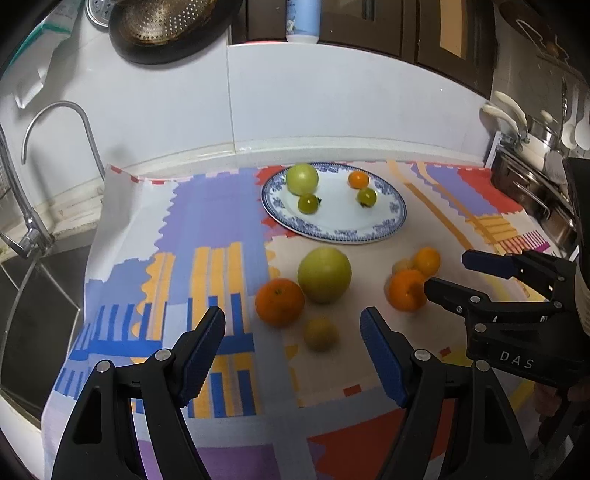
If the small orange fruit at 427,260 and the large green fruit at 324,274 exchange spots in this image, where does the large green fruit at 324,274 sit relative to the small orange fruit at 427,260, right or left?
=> right
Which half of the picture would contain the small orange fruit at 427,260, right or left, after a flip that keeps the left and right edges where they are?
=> right
